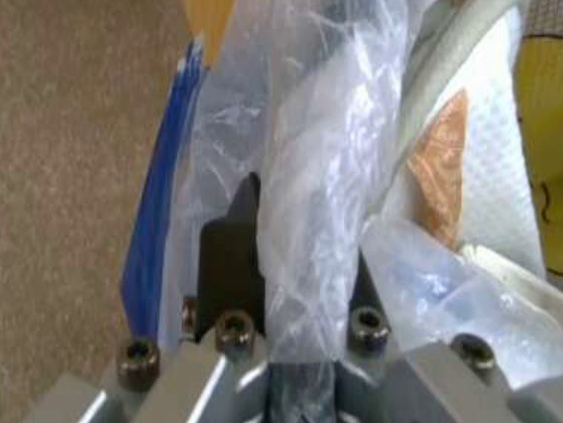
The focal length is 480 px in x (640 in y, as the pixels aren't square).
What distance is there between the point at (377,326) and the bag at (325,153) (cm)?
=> 3.0
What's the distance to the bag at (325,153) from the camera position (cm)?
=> 10.3
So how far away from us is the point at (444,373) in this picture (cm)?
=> 8.7
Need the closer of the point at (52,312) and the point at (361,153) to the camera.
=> point at (361,153)
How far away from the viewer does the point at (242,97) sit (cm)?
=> 15.1
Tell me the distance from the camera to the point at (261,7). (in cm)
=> 14.5
